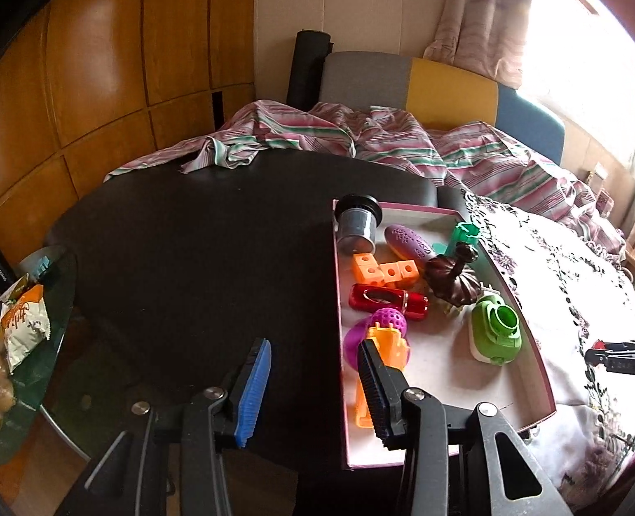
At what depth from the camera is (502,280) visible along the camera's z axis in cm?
23.0

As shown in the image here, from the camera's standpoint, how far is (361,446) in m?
0.139

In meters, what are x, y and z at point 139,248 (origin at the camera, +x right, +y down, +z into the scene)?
(-0.260, -0.019, 0.307)

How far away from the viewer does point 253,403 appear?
77mm

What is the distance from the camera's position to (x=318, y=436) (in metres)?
0.152

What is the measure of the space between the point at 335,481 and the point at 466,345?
16.7 cm

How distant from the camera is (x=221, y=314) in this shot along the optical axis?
0.232 meters

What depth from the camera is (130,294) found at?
0.799 ft

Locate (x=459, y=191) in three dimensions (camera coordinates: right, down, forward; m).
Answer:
(0.310, -0.152, 0.480)

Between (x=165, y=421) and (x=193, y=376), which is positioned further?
(x=193, y=376)

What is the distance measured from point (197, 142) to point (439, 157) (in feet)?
2.323

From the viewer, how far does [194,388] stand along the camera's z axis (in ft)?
0.565

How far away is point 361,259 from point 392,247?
53 mm

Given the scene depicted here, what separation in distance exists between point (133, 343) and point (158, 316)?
0.041 meters

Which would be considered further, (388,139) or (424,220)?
(388,139)

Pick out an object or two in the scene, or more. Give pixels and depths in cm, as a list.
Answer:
- striped blanket (397, 142): 66.6 cm

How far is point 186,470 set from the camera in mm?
38
